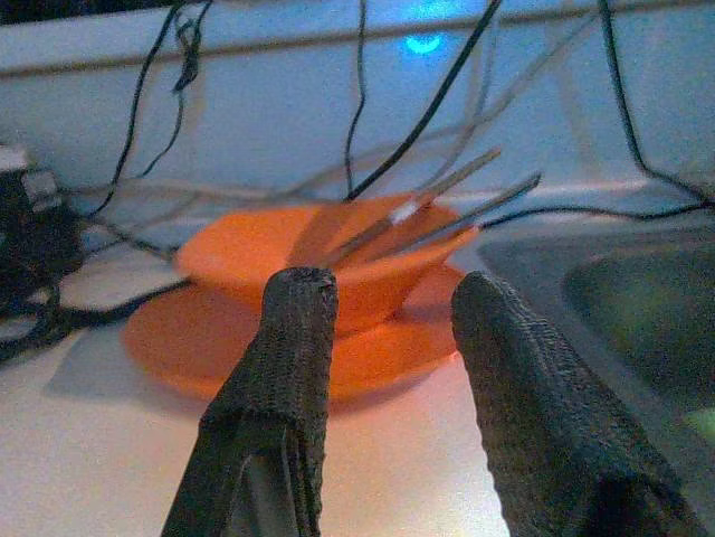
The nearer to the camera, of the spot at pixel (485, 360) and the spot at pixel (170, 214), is the spot at pixel (485, 360).
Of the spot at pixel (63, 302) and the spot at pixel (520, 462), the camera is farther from the spot at pixel (63, 302).
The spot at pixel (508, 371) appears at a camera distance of 7.2 cm.
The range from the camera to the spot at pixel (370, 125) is 43.6 cm.
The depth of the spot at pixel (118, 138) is 45.6 cm.
